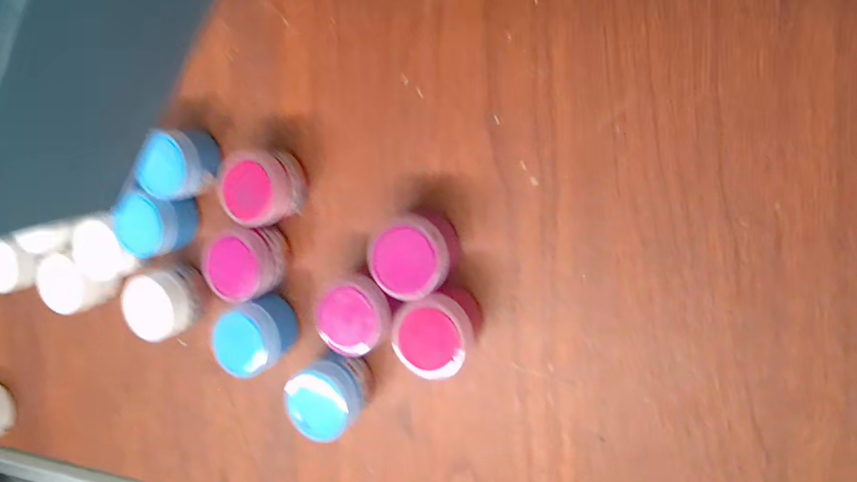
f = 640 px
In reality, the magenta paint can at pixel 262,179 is 4.3 cm wide.
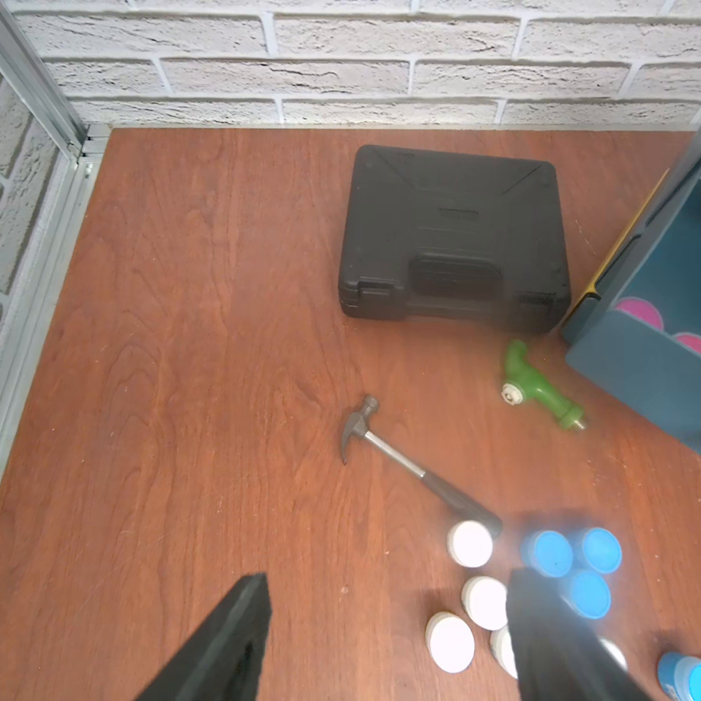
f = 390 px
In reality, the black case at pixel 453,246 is 22.7 cm wide.
